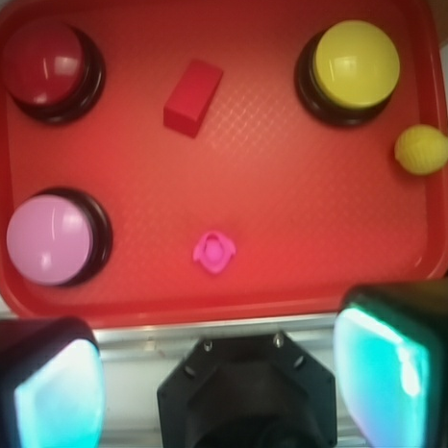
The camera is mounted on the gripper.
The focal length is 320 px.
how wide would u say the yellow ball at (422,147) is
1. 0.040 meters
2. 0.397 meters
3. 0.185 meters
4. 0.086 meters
1
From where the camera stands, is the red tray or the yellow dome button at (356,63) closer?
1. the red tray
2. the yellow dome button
2
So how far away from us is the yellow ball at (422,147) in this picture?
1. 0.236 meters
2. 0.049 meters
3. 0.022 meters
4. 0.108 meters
1
